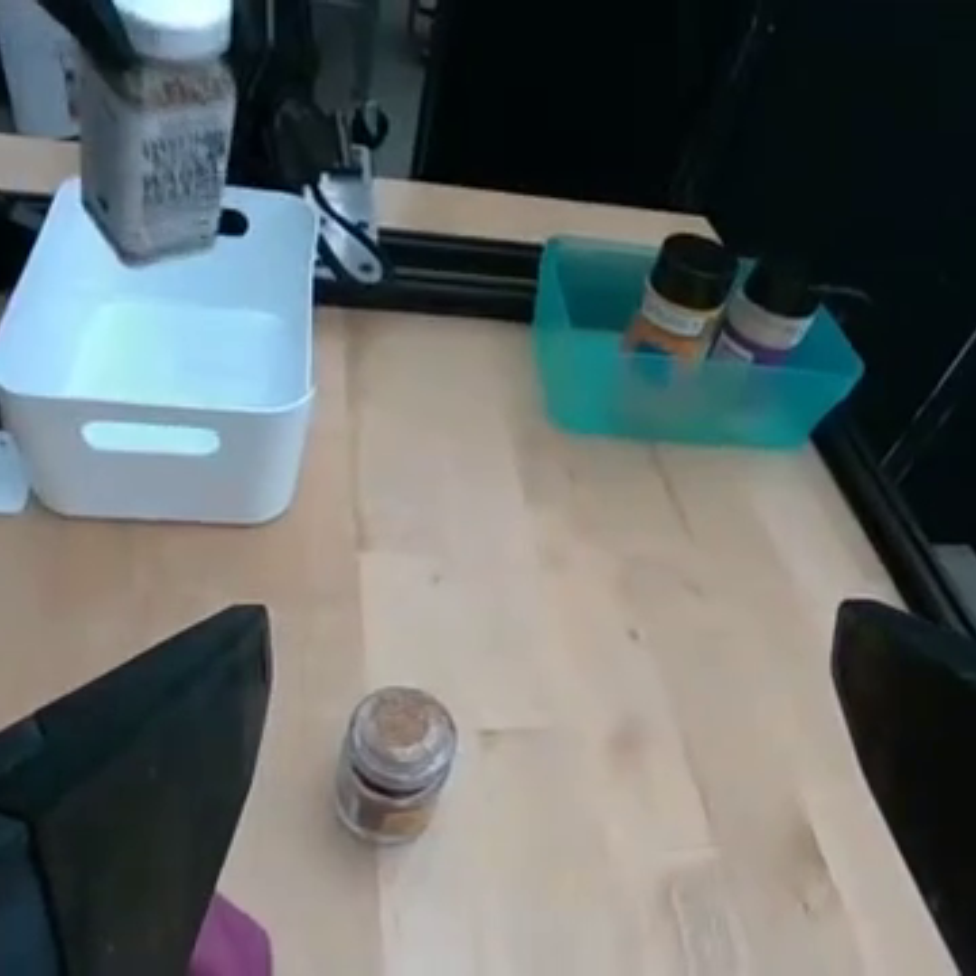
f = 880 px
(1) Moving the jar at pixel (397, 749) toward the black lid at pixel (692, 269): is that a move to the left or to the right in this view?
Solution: Right.
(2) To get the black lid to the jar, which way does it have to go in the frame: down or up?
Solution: Down.
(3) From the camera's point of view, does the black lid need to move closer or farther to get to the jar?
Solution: Closer.
